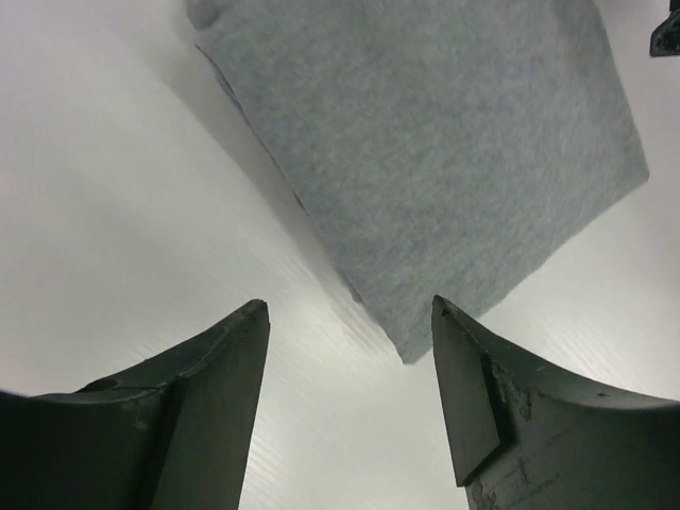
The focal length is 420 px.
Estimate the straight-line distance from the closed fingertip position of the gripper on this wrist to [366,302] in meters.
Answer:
0.08

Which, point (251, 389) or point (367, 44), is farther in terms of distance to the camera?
point (367, 44)

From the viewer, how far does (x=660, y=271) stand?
0.31 m

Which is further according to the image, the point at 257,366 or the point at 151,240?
the point at 151,240

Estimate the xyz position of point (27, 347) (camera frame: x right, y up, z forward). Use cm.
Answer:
(-17.1, -5.0, 22.1)

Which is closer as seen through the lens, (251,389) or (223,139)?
(251,389)

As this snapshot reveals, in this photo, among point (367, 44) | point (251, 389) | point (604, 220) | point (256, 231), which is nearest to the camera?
point (251, 389)

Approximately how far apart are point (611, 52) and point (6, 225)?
0.36 meters

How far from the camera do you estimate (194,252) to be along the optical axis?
0.761 ft

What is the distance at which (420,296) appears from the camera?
0.23 metres

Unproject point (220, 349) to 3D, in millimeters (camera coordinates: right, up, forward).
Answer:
(-29, -22, 96)

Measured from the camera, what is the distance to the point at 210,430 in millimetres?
89

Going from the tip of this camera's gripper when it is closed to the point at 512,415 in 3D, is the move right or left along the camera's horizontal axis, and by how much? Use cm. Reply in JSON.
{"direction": "right", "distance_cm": 2.9}

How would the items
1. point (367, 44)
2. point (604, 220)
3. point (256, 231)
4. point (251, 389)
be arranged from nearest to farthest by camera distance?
point (251, 389) < point (367, 44) < point (256, 231) < point (604, 220)

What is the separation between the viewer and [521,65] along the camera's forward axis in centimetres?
23.1

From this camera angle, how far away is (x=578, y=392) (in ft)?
0.22

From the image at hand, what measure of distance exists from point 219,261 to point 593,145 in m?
0.24

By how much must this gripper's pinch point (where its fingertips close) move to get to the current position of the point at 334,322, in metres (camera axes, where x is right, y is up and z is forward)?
(-0.008, -0.022, 0.107)

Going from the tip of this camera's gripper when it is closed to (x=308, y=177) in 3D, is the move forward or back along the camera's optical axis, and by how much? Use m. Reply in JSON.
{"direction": "forward", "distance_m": 0.067}

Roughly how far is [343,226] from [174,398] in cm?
15.9

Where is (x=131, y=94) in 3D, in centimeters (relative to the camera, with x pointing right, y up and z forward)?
(-11.1, 8.4, 21.4)

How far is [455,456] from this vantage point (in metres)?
0.12

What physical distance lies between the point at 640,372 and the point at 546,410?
12.99 inches

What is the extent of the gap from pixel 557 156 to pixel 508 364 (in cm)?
20.0

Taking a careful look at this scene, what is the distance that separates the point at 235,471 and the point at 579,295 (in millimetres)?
271

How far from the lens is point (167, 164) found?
8.74 inches

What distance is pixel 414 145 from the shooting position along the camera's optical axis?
224mm
